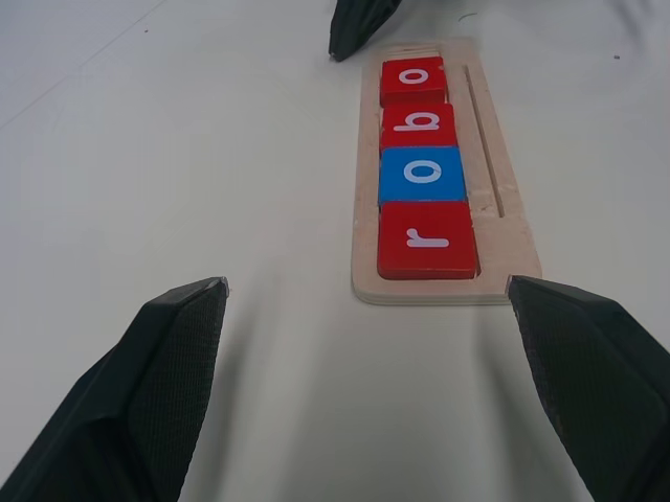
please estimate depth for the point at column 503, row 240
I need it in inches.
About 5.6 in from the camera.

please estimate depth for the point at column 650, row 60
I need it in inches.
About 7.9 in from the camera.

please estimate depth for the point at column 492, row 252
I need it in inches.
About 5.5 in from the camera.

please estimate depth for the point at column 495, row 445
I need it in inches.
About 4.2 in from the camera.

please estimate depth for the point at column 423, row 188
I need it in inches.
About 6.0 in from the camera.

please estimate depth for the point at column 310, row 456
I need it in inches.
About 4.4 in from the camera.

